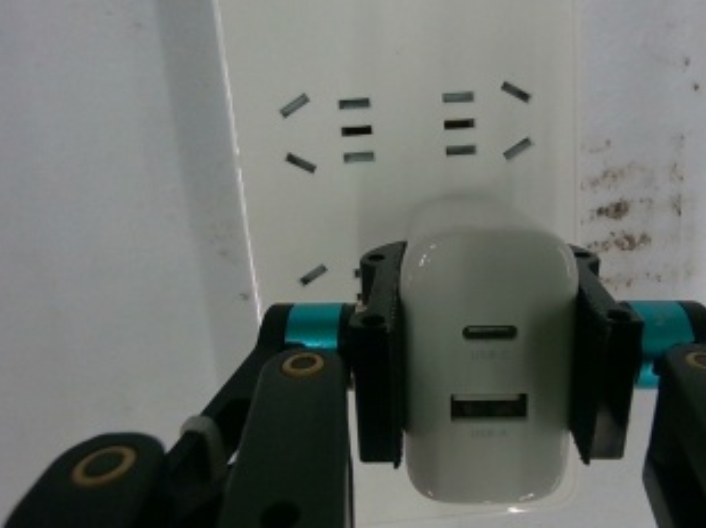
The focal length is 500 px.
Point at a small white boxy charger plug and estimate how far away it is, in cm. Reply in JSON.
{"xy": [488, 271], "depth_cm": 8.2}
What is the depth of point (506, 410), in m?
0.087
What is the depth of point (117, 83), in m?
0.141
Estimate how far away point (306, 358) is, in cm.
7.2
